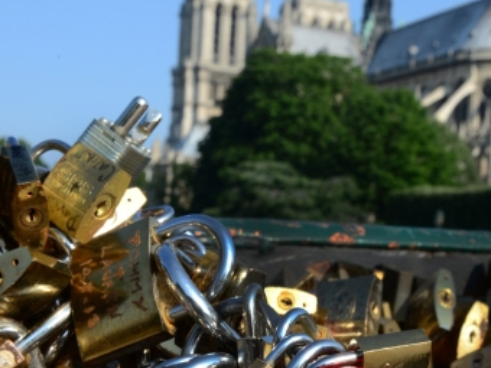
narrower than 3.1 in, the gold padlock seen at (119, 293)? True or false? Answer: True
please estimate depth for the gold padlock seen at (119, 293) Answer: 18.0 in
